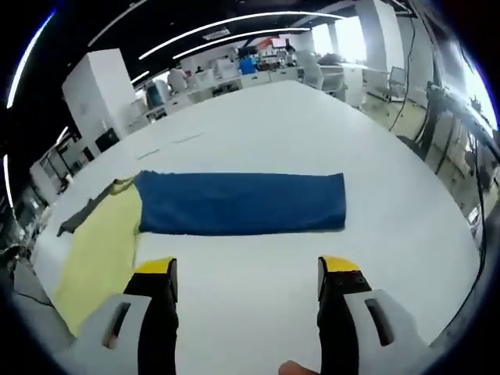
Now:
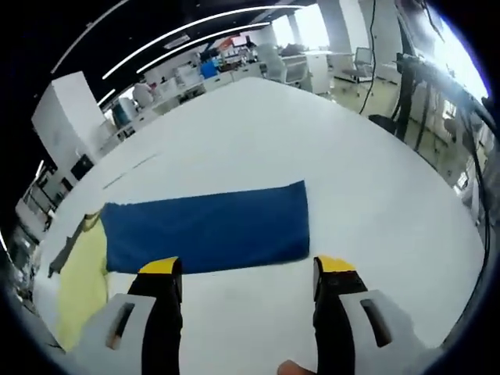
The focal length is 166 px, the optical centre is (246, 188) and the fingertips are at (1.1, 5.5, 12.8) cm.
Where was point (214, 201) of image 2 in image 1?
[257, 179]
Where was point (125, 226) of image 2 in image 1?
[165, 192]
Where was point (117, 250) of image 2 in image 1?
[154, 212]
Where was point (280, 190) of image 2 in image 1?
[320, 178]
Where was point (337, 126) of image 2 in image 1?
[370, 138]
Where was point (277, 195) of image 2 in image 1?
[317, 182]
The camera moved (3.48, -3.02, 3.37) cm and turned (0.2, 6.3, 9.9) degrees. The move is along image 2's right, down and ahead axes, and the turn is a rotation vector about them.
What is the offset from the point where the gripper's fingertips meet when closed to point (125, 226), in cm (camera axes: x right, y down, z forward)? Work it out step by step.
Match in image 1: (165, 192)
Lens distortion: too large to triangulate
Depth by eye: about 22.9 cm
Right of the camera: about -21.3 cm
Down from the camera: about 6.8 cm
Offset = (right, down, depth) - fingertips = (-21.3, 6.8, 22.9) - (1.1, 5.5, 12.8) = (-22.4, 1.3, 10.1) cm
Is that point where the fingertips would close? no
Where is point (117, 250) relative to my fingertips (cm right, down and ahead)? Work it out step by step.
Match in image 1: (154, 212)
Lens distortion: too large to triangulate
Depth by eye: about 19.5 cm
Right of the camera: about -21.0 cm
Down from the camera: about 10.2 cm
Offset = (right, down, depth) - fingertips = (-21.0, 10.2, 19.5) - (1.1, 5.5, 12.8) = (-22.1, 4.7, 6.7) cm
Is that point where the fingertips would close? no
